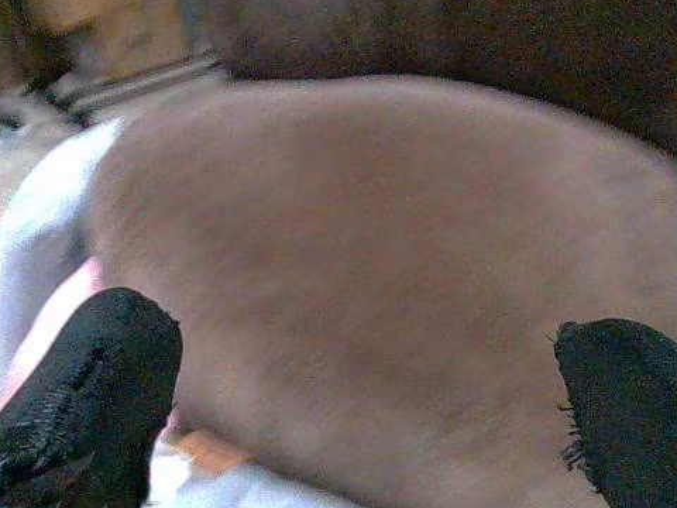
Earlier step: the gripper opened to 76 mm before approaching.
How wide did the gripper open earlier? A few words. 76 mm
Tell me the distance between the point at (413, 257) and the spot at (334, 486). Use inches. 6.2
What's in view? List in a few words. Two gripper fingers, large brown rounded surface, white and pink material, small orange patch
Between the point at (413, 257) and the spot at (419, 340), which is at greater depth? point at (413, 257)
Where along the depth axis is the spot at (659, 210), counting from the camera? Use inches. 18.3
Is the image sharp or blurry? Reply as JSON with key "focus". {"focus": "blurry"}
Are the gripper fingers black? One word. Yes
